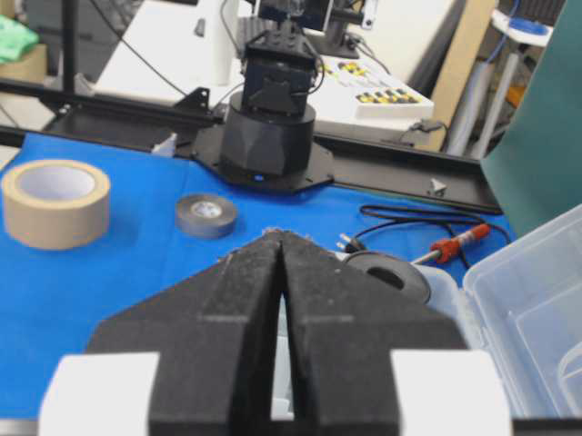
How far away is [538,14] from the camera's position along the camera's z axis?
2.397m

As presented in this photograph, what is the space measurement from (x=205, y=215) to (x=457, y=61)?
6.511ft

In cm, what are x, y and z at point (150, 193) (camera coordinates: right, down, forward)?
(-16.7, -4.0, 72.2)

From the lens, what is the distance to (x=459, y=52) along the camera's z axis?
235.2 cm

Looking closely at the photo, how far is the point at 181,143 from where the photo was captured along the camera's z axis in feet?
2.848

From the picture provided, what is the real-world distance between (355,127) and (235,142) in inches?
13.75

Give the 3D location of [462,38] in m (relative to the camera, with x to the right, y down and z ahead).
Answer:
(0.690, -0.742, 2.328)

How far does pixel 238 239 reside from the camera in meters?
0.659

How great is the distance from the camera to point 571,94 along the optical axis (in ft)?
2.001

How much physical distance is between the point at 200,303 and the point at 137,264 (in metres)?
0.517

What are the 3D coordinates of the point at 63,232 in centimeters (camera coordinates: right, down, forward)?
(-22.6, 0.7, 59.6)

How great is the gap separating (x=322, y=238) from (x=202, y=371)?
1.967ft

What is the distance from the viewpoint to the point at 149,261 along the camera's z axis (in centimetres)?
60.3

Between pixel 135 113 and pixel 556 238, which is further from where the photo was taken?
pixel 135 113

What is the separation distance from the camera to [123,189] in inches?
28.59

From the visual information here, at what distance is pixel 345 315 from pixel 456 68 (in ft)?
8.118

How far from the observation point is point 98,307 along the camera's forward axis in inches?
21.05

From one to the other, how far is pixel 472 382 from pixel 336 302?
0.028 metres

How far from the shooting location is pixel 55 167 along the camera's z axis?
635 millimetres

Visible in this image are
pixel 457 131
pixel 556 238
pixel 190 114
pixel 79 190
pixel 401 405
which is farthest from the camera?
pixel 457 131

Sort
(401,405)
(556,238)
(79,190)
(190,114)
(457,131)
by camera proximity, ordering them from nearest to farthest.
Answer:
(401,405)
(556,238)
(79,190)
(190,114)
(457,131)

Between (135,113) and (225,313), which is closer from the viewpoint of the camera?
(225,313)

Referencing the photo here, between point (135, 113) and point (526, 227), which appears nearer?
point (526, 227)
